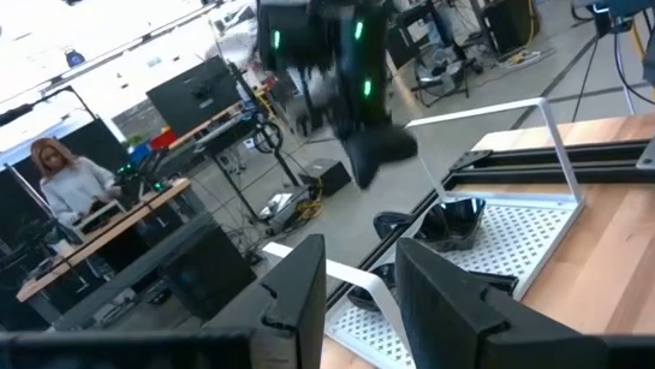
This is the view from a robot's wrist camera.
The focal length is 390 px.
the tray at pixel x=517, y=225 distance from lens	51.8 cm
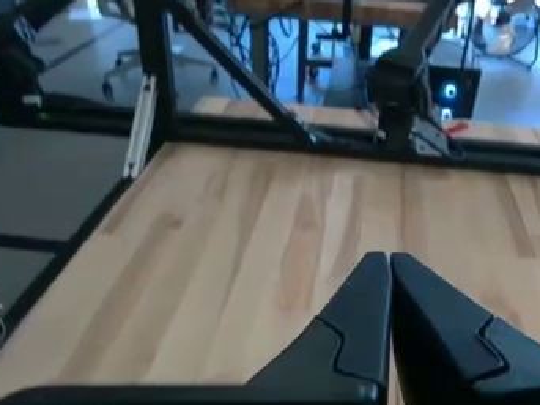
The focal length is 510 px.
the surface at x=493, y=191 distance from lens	71.0 cm
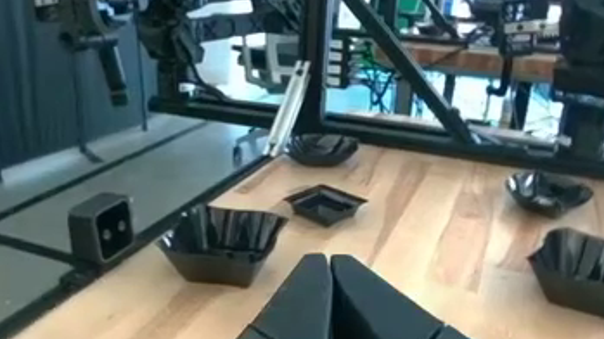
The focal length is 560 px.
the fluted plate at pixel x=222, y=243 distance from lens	47.1 cm
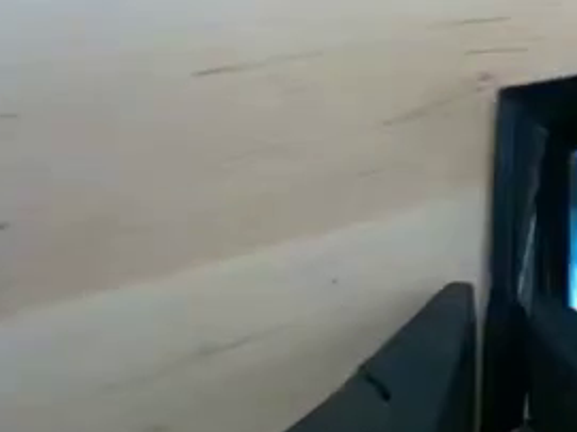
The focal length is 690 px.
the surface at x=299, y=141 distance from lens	10.3 cm
